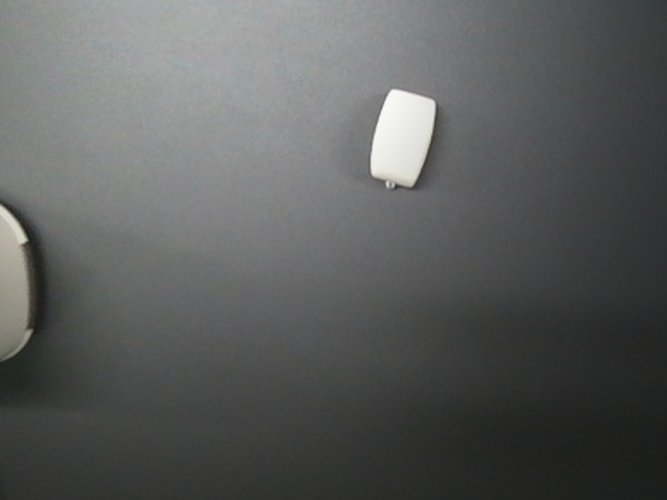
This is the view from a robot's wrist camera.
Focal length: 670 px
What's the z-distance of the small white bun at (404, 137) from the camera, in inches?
17.6
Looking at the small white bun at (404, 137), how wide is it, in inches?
1.6
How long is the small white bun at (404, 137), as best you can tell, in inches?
2.6
